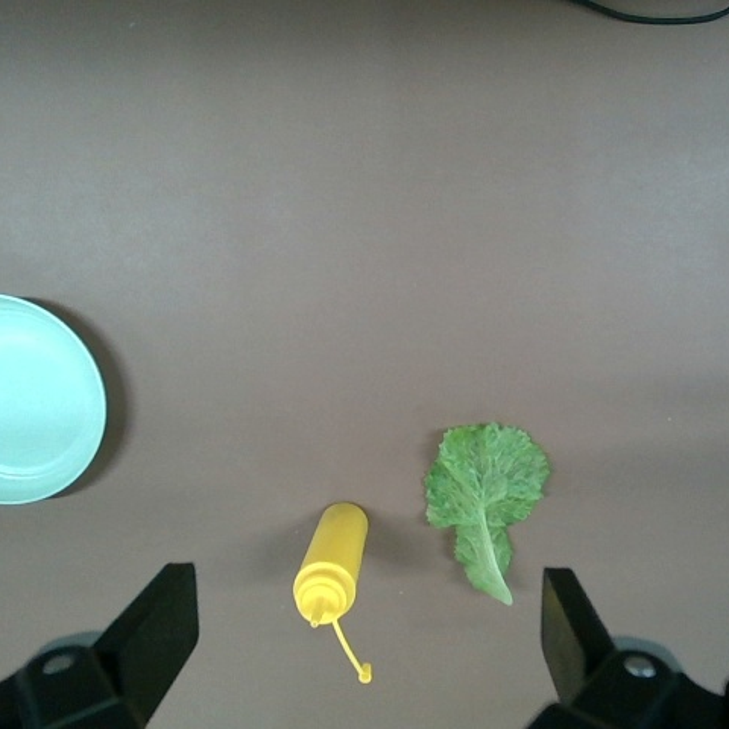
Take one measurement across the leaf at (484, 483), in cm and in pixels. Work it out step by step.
Real span ≈ 13.9 cm
Edges: (461, 563), (502, 426)
Span in the image = sqrt((502 - 461)^2 + (563 - 426)^2) = 143 px
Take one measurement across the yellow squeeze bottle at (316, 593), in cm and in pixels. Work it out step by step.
Real span ≈ 4.7 cm
Edges: (293, 594), (356, 593)
Span in the image = sqrt((356 - 293)^2 + (594 - 593)^2) = 63 px
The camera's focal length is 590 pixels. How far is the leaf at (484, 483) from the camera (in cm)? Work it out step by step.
Distance = focal length * real span / span in the image = 590 * 13.9 / 143 = 57.3 cm
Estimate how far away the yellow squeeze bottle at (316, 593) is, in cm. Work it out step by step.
Distance = focal length * real span / span in the image = 590 * 4.7 / 63 = 44.0 cm
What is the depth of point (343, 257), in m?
0.542
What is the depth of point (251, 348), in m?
0.555
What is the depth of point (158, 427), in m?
0.567
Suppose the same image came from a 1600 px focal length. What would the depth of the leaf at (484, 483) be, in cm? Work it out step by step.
Distance = focal length * real span / span in the image = 1600 * 13.9 / 143 = 155.5 cm
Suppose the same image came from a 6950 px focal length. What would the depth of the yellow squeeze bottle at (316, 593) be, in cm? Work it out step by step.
Distance = focal length * real span / span in the image = 6950 * 4.7 / 63 = 518.5 cm
